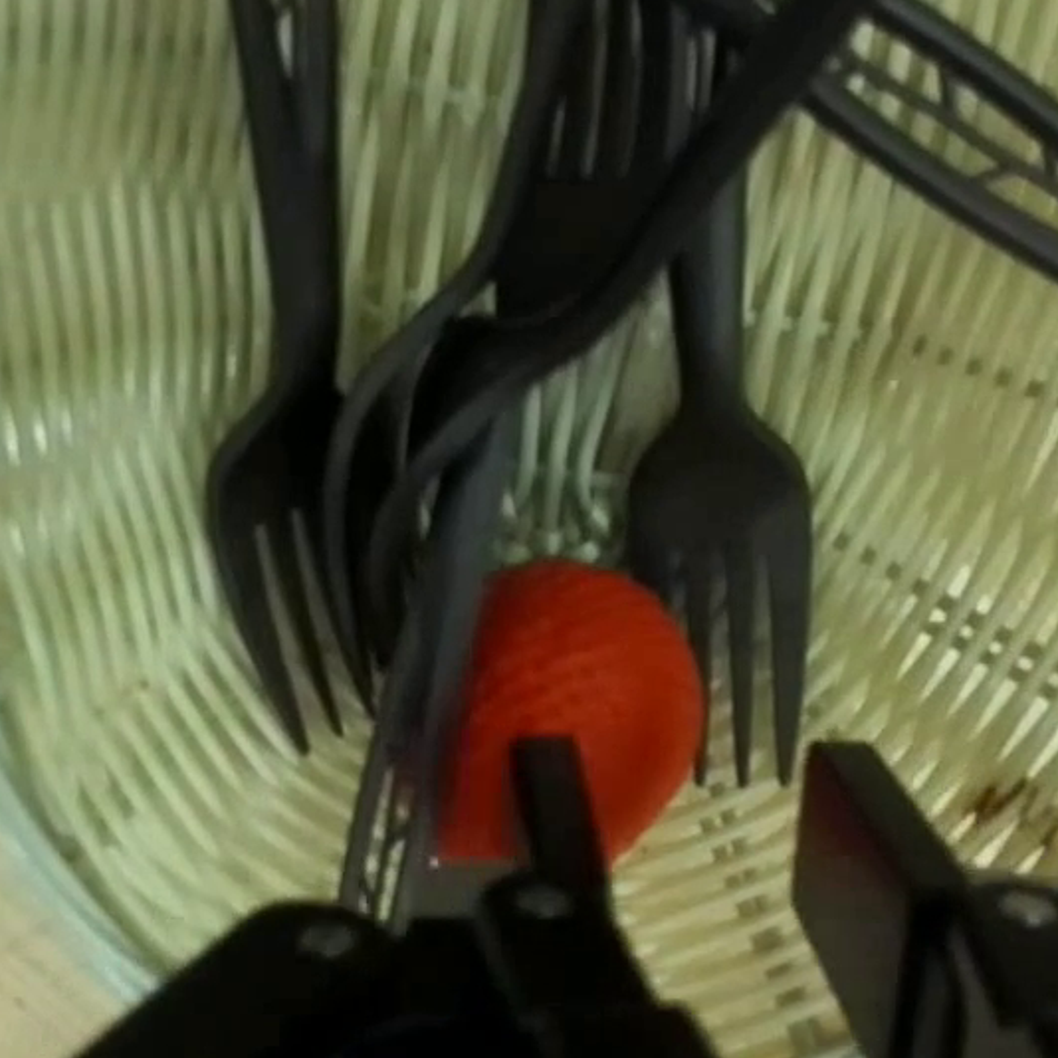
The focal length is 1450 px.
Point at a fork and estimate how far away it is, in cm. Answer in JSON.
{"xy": [716, 506], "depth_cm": 19.5}
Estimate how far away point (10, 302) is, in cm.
17.6
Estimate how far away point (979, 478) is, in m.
0.19
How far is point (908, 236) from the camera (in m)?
0.19
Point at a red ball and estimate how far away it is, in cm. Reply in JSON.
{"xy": [583, 674], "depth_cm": 17.9}
